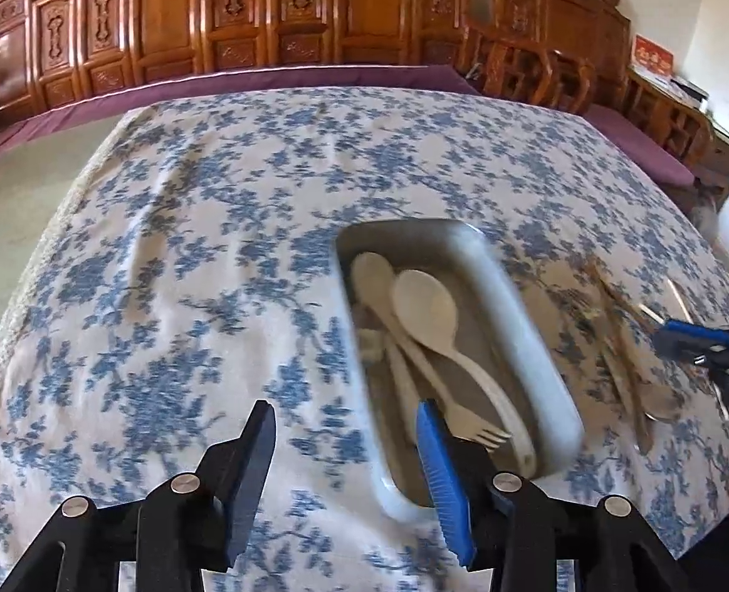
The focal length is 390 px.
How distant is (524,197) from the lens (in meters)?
0.446

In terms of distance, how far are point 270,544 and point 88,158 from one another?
0.585m

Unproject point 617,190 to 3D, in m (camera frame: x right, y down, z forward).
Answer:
(0.416, -0.177, 0.517)

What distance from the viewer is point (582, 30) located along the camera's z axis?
1110mm

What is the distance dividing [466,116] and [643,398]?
0.532 m

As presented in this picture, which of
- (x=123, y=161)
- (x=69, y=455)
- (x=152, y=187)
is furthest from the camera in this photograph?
(x=123, y=161)

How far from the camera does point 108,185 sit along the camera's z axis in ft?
1.329

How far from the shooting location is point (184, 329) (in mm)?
275

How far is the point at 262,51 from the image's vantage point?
3.517 feet

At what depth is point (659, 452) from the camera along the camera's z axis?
23.3 centimetres

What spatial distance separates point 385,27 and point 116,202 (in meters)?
1.133

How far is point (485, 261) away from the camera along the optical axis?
0.969ft

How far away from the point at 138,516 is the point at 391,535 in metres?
0.174

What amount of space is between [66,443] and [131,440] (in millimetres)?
58

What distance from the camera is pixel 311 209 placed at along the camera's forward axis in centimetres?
38.5

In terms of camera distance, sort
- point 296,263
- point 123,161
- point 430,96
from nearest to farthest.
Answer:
point 296,263
point 123,161
point 430,96

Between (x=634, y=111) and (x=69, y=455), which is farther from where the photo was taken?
(x=634, y=111)

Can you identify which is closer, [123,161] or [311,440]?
[311,440]

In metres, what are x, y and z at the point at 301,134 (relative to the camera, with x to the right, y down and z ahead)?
(-0.086, -0.227, 0.501)

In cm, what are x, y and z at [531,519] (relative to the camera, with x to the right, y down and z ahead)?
(3.3, 4.3, 6.1)

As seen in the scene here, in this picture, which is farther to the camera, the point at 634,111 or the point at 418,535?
the point at 634,111

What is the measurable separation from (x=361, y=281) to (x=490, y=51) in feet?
3.584

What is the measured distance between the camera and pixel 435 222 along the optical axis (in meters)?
0.304
